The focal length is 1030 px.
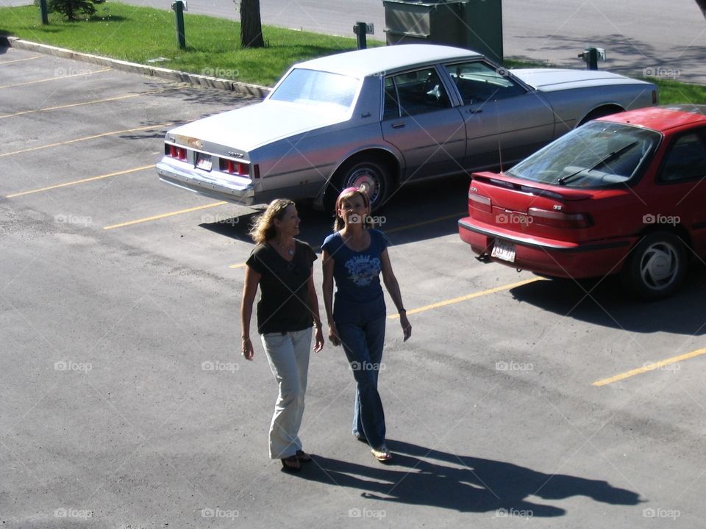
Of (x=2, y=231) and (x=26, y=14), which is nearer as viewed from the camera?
(x=2, y=231)

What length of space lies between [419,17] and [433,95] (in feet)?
20.4

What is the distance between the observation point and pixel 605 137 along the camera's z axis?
9.47 meters

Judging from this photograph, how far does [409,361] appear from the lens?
316 inches

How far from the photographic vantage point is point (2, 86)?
2131 centimetres

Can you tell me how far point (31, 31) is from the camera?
1054 inches

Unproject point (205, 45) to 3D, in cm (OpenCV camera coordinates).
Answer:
(-328, -487, 2298)

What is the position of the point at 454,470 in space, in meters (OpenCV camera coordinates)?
(0.63, 1.28, 6.38)

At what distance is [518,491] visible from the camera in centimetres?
606

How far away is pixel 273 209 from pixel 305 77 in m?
6.48

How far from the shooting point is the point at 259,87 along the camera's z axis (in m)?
18.3

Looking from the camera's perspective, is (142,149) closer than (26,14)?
Yes

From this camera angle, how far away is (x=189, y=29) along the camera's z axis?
1001 inches

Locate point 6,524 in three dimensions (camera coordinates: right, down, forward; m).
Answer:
(-2.01, 1.52, 6.00)

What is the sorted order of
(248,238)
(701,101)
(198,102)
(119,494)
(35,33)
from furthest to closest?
(35,33), (198,102), (701,101), (248,238), (119,494)

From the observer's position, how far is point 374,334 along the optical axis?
6.56m

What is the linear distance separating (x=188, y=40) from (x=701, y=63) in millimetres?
11381

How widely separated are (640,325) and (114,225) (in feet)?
20.9

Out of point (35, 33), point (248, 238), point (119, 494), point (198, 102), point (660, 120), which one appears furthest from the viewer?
point (35, 33)

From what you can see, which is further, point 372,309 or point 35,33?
point 35,33

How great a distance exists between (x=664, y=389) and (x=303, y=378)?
266 centimetres

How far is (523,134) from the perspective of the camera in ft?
40.8

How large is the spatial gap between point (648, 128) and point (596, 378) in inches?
111
